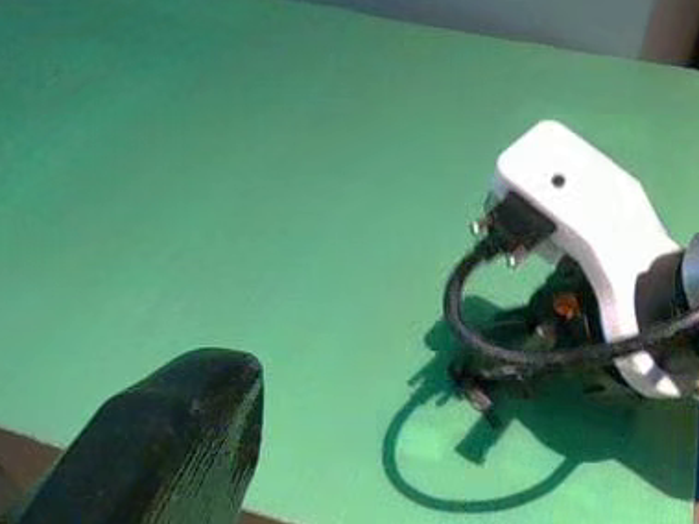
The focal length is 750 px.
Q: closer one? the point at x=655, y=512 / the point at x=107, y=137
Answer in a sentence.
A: The point at x=655, y=512 is the nearer one.
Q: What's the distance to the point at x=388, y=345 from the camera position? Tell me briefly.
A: Estimated at 38.5 centimeters.
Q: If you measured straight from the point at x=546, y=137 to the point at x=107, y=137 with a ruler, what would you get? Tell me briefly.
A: Approximately 34.1 centimeters.
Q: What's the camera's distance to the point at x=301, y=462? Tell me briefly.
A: Estimated at 33.9 centimeters.
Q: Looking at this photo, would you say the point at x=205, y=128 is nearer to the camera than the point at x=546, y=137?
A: No.
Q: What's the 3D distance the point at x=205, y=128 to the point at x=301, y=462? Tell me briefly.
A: About 27.1 centimeters, straight-line.
